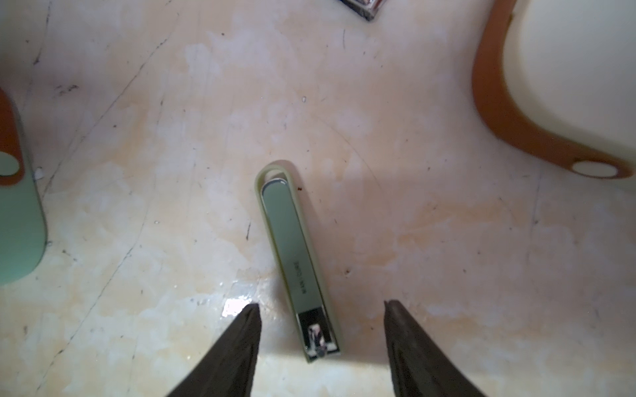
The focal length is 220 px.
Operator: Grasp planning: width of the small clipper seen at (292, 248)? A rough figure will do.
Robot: roughly 0.02 m
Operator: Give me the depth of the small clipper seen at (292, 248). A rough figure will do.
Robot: roughly 0.11 m
